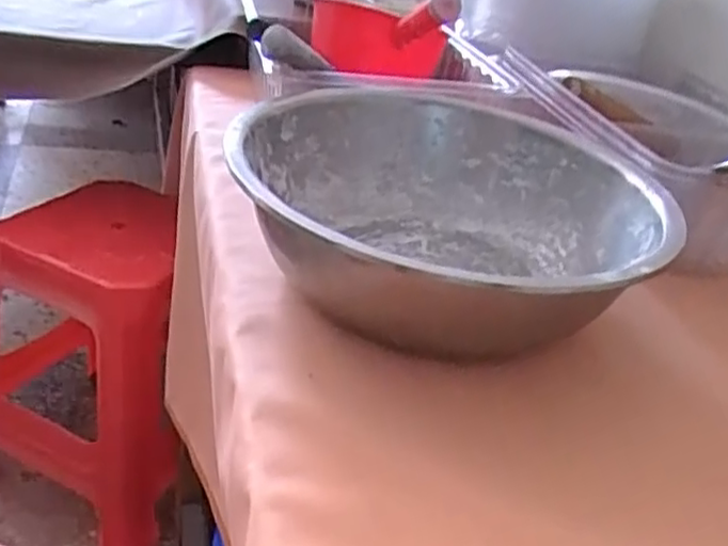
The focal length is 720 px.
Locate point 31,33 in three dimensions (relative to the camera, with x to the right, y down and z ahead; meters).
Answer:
(-0.470, -0.339, 1.020)

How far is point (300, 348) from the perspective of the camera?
0.492 m

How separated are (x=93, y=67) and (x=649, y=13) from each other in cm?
79.3

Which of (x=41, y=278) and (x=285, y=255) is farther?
(x=41, y=278)

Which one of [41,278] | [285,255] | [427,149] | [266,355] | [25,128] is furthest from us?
[25,128]

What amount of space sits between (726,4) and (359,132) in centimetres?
61.9

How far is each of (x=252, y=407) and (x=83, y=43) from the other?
32.21 inches

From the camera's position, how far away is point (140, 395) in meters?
1.021

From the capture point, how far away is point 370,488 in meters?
0.393

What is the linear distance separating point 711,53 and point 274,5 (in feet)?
2.023

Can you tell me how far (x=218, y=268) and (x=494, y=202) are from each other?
28.2 cm

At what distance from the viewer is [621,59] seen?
1.041 meters

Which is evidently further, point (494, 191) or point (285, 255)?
point (494, 191)

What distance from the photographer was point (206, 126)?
81.0 centimetres

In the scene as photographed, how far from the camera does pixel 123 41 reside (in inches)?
42.24

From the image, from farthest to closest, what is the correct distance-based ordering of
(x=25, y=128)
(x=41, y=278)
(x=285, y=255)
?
1. (x=25, y=128)
2. (x=41, y=278)
3. (x=285, y=255)

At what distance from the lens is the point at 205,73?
3.254 feet

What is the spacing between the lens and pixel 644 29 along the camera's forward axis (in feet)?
3.320

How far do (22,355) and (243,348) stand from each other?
2.422 feet

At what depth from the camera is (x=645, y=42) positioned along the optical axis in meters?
1.023

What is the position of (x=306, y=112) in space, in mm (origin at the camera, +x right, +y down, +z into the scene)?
(-52, -147, 658)

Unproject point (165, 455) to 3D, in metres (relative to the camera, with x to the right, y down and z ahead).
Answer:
(-0.290, 0.269, 1.058)

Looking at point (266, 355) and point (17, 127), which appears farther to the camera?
point (17, 127)
